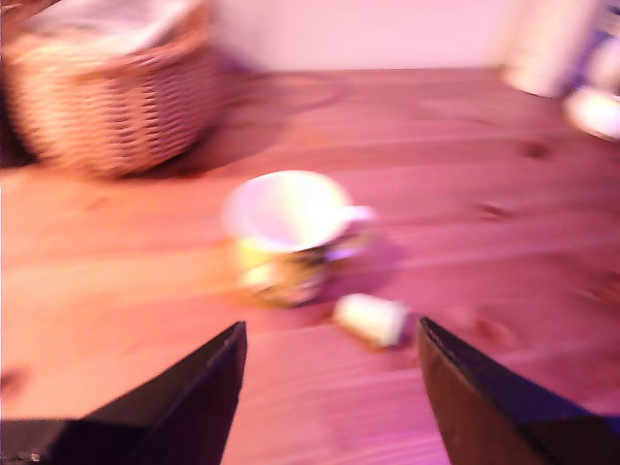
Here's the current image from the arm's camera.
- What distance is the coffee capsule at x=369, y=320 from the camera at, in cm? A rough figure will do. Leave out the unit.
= 35
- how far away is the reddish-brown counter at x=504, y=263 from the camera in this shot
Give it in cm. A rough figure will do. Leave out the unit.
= 42
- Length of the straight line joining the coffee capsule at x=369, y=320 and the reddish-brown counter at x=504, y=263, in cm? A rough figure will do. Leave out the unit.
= 16
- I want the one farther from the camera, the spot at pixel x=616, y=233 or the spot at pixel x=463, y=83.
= spot at pixel x=463, y=83
